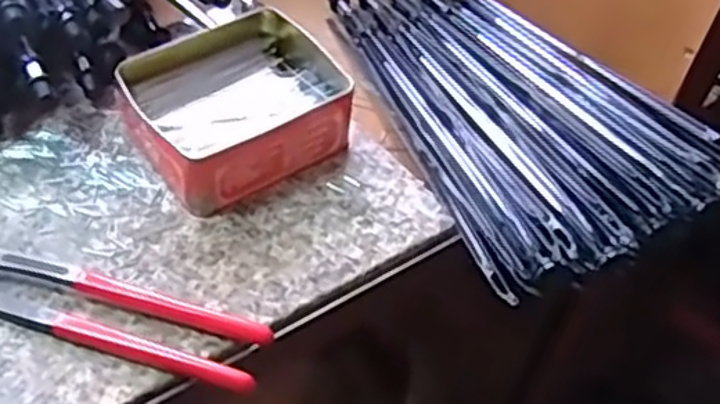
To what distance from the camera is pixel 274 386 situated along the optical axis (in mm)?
1118

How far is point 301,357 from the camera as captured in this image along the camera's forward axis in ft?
3.690

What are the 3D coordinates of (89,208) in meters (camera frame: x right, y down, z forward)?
(-0.162, 0.004, 0.498)

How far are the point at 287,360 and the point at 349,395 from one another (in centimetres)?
11.3

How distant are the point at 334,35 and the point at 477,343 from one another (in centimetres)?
53.0

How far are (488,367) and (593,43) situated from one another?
520mm

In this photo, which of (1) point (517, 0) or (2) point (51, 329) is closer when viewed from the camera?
(2) point (51, 329)

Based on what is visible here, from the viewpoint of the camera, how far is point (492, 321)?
105.1 cm

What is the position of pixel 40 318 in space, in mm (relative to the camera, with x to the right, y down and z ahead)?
(-168, 62, 438)

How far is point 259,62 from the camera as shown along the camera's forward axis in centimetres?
55.9

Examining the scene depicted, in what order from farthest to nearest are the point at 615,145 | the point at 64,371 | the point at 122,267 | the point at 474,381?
the point at 474,381
the point at 615,145
the point at 122,267
the point at 64,371

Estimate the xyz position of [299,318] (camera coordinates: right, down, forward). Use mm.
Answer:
(-33, 64, 463)

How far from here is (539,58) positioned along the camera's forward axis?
611 millimetres

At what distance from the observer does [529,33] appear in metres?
0.646

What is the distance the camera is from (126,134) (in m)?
0.540

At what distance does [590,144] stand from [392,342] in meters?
0.660

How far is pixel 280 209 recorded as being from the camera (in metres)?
0.506

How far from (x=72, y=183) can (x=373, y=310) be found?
0.698 meters

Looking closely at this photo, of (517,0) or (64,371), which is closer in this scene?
(64,371)

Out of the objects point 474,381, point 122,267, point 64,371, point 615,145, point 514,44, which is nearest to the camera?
point 64,371

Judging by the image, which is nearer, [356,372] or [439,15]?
[439,15]

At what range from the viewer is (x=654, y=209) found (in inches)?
19.39

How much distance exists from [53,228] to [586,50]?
1.298 feet
